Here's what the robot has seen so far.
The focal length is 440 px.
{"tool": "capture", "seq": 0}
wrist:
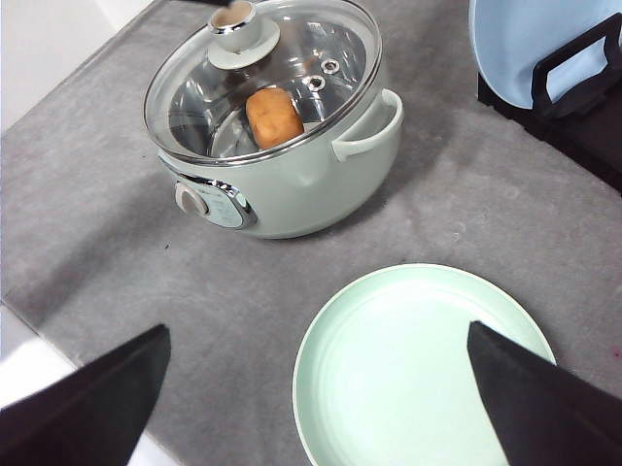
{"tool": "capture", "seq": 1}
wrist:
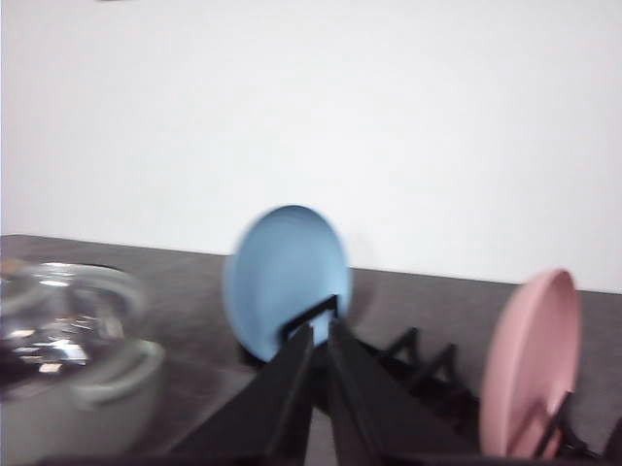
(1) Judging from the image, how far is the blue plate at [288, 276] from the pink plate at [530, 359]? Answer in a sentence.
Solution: The vector from the blue plate at [288, 276] to the pink plate at [530, 359] has a length of 11.5 inches.
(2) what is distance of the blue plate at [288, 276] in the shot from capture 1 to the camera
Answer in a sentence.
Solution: The blue plate at [288, 276] in the shot from capture 1 appears at a camera distance of 22.4 inches.
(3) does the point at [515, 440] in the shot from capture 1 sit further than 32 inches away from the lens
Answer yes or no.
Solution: no
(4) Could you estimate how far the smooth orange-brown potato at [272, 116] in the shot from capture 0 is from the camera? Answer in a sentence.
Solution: The camera sees the smooth orange-brown potato at [272, 116] in the shot from capture 0 at a depth of 17.6 inches.
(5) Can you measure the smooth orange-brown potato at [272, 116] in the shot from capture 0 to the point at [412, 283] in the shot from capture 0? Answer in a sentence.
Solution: The actual distance between the smooth orange-brown potato at [272, 116] in the shot from capture 0 and the point at [412, 283] in the shot from capture 0 is close to 8.5 inches.
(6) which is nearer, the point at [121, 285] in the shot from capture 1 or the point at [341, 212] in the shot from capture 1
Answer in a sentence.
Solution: Of the point at [341, 212] in the shot from capture 1 and the point at [121, 285] in the shot from capture 1, the one nearer the lens is the point at [121, 285] in the shot from capture 1.
